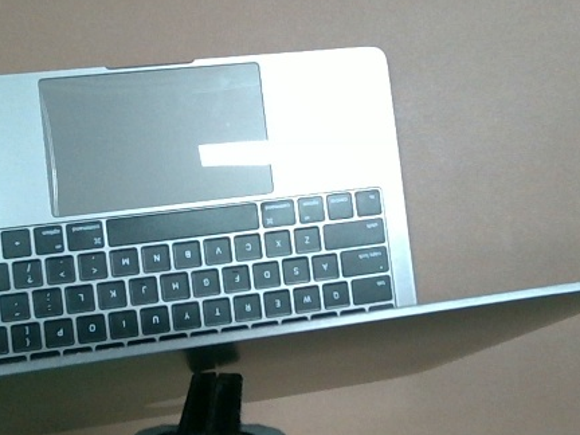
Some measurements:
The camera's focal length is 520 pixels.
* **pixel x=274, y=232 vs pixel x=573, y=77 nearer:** pixel x=274, y=232
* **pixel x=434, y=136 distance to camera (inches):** 14
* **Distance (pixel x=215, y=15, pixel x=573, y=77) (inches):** 10
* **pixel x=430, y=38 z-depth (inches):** 14
